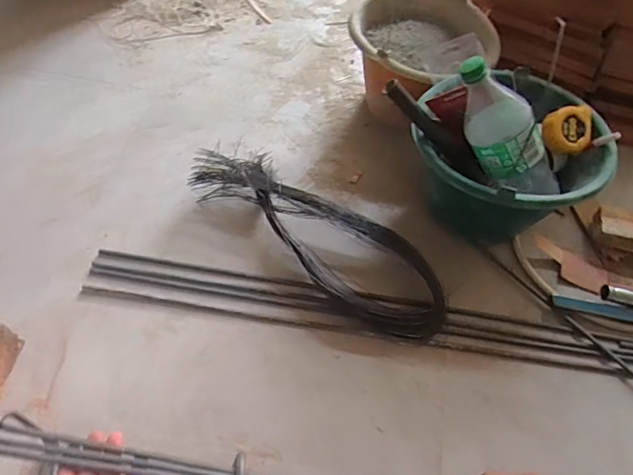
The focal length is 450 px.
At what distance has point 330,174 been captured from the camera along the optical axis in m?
0.803

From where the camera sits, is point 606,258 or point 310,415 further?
point 606,258

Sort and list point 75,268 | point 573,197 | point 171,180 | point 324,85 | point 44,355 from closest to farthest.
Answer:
point 573,197, point 44,355, point 75,268, point 171,180, point 324,85

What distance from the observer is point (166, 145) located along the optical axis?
838mm

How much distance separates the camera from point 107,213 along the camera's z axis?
2.474ft

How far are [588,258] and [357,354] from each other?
17.06 inches

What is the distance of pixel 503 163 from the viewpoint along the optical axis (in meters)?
0.579

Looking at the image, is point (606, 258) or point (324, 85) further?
point (324, 85)

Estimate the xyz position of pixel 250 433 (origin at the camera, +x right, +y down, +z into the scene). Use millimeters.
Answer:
(-85, 252, 580)

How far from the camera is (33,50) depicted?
3.133 feet

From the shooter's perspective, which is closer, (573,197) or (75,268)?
(573,197)

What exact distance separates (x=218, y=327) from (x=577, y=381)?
51.8cm

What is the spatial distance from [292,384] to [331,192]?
0.338 metres

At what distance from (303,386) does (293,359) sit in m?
0.041

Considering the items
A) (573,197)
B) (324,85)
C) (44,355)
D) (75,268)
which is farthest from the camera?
(324,85)

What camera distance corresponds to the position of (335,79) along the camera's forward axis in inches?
36.65

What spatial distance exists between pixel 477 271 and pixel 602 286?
0.630ft

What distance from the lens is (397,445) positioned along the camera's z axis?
0.585 meters

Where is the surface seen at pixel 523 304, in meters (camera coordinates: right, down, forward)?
(0.321, 0.104, 0.698)

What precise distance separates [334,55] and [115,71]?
453 millimetres

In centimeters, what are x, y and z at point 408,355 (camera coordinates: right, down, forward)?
(12.9, 16.7, 63.6)

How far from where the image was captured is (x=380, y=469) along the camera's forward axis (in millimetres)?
573

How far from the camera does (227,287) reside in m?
0.687
